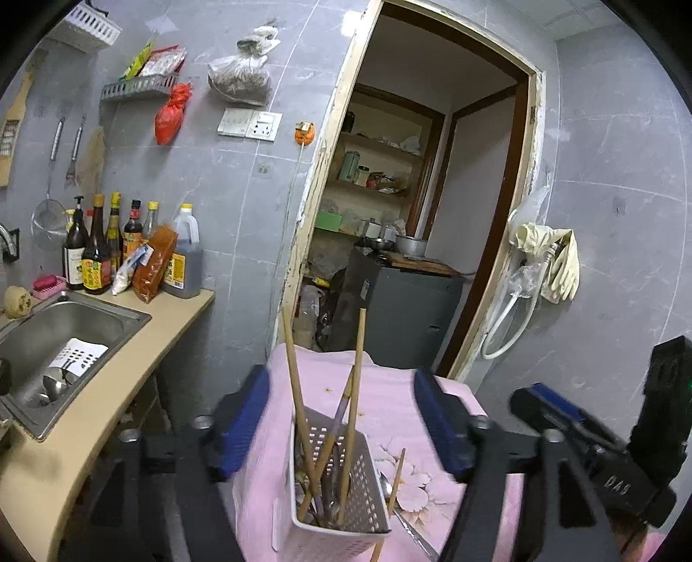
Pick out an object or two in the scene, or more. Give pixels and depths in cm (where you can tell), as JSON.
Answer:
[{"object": "white perforated utensil basket", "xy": [333, 489]}, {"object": "pink cloth", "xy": [402, 407], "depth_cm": 48.2}]

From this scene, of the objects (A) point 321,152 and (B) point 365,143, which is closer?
(A) point 321,152

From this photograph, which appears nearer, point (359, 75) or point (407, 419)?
point (407, 419)

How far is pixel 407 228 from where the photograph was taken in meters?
1.947

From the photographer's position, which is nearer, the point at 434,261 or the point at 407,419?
the point at 407,419

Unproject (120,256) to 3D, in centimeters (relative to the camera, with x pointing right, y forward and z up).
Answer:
(-66.6, 58.7, 13.8)

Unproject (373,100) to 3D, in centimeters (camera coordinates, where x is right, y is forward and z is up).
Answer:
(24.6, 161.5, 155.4)

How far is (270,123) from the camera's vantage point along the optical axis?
1.929 ft

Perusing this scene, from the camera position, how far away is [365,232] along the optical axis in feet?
6.314

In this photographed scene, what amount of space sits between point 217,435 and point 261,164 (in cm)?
71.9

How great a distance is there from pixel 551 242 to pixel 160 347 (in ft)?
3.573

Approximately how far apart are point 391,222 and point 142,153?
1.792 m

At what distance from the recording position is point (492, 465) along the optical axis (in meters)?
0.062

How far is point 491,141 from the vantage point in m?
1.130

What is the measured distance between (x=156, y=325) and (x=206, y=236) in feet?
1.017

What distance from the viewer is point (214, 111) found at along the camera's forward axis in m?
0.549

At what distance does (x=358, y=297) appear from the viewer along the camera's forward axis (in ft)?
4.463

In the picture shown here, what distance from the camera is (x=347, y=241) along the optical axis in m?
2.062
